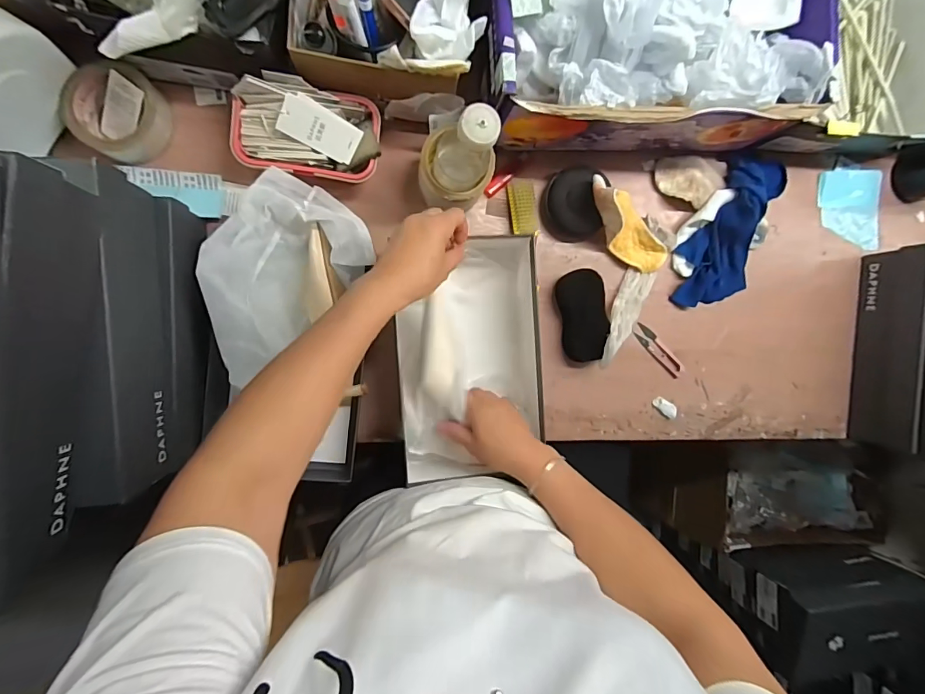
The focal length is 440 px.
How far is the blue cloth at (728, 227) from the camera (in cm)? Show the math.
Endpoints: (753, 157), (693, 308)
True size ≈ 23.6 cm
Apparent size = √((753 − 693)² + (308 − 157)²) = 162 px
Depth = focal length × true size / apparent size = 440 × 23.6 / 162 = 64.1 cm
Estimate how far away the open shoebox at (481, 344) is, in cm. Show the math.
Endpoints: (468, 239), (481, 475)
True size ≈ 30.3 cm
Apparent size = √((481 − 468)² + (475 − 239)²) = 236 px
Depth = focal length × true size / apparent size = 440 × 30.3 / 236 = 56.5 cm
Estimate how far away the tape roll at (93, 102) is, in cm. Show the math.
Endpoints: (59, 112), (172, 112)
True size ≈ 13.2 cm
Apparent size = 172 − 59 = 113 px
Depth = focal length × true size / apparent size = 440 × 13.2 / 113 = 51.4 cm
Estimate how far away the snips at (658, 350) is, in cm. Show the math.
Endpoints: (635, 326), (679, 375)
True size ≈ 9.9 cm
Apparent size = √((679 − 635)² + (375 − 326)²) = 66 px
Depth = focal length × true size / apparent size = 440 × 9.9 / 66 = 66.0 cm
